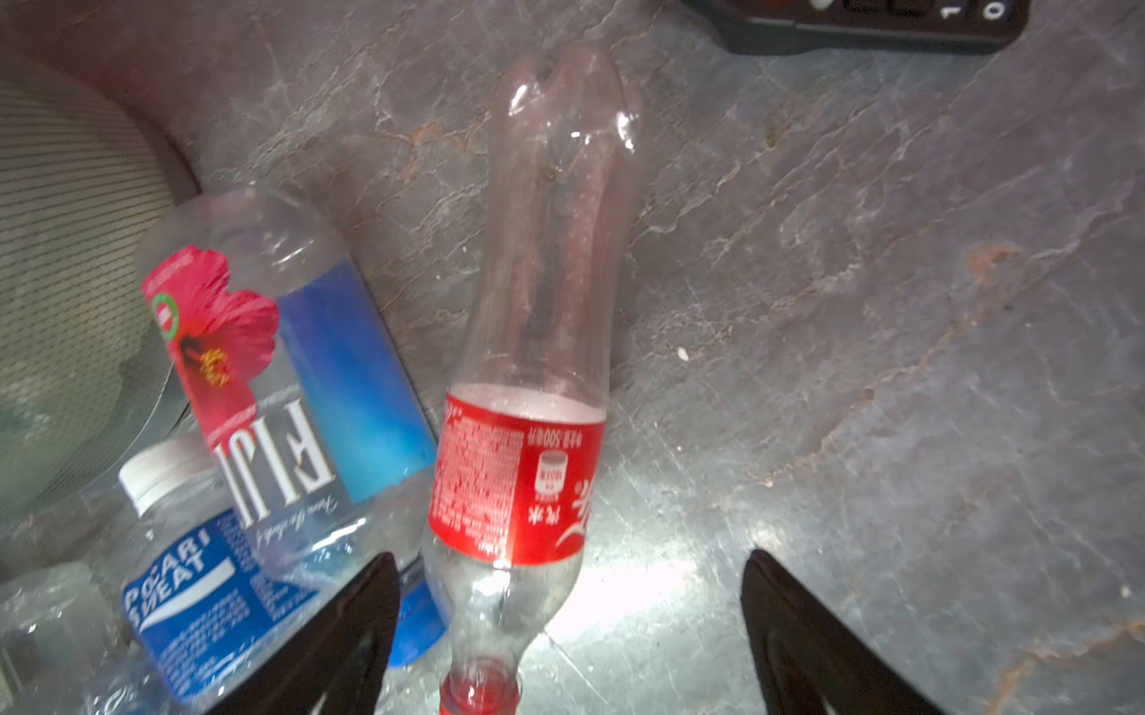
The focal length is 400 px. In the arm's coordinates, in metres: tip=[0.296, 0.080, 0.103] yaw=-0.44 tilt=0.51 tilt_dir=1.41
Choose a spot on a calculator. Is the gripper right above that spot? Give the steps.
Calculator: at (761, 25)
Going straight down, the gripper lands at: (587, 511)
Offset right in the image ≈ 0.064 m
Offset up in the image ≈ 0.172 m
Image right, in the arm's axes = (cos(yaw), sin(yaw)) = (cos(-0.44), sin(-0.44)) = (0.905, -0.426)
Image up, in the arm's axes = (-sin(yaw), cos(yaw)) = (0.426, 0.905)
Move = offset right × image right + offset up × image up = 0.064 × (0.905, -0.426) + 0.172 × (0.426, 0.905) = (0.131, 0.128) m
Target = tip + move = (0.296, 0.080) + (0.131, 0.128) = (0.427, 0.208) m
Distance to move = √(0.131² + 0.128²) = 0.183 m
Lined up (within 0.02 m)? 0.183 ≥ 0.02, so no
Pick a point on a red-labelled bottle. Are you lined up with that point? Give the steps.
Red-labelled bottle: at (522, 430)
Going straight down, the gripper lands at: (587, 511)
Offset right in the image ≈ -0.021 m
Offset up in the image ≈ 0.028 m
Image right, in the arm's axes = (cos(yaw), sin(yaw)) = (cos(-0.44), sin(-0.44)) = (0.905, -0.426)
Image up, in the arm's axes = (-sin(yaw), cos(yaw)) = (0.426, 0.905)
Move = offset right × image right + offset up × image up = -0.021 × (0.905, -0.426) + 0.028 × (0.426, 0.905) = (-0.007, 0.034) m
Target = tip + move = (0.296, 0.080) + (-0.007, 0.034) = (0.289, 0.114) m
Distance to move = √((-0.007)² + 0.034²) = 0.035 m
Lined up (within 0.02 m)? 0.035 ≥ 0.02, so no
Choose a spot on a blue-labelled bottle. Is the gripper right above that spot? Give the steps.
Blue-labelled bottle: at (272, 331)
Going straight down, the gripper lands at: (587, 511)
Offset right in the image ≈ -0.109 m
Offset up in the image ≈ 0.058 m
Image right, in the arm's axes = (cos(yaw), sin(yaw)) = (cos(-0.44), sin(-0.44)) = (0.905, -0.426)
Image up, in the arm's axes = (-sin(yaw), cos(yaw)) = (0.426, 0.905)
Move = offset right × image right + offset up × image up = -0.109 × (0.905, -0.426) + 0.058 × (0.426, 0.905) = (-0.074, 0.099) m
Target = tip + move = (0.296, 0.080) + (-0.074, 0.099) = (0.222, 0.179) m
Distance to move = √((-0.074)² + 0.099²) = 0.124 m
Lined up (within 0.02 m)? 0.124 ≥ 0.02, so no
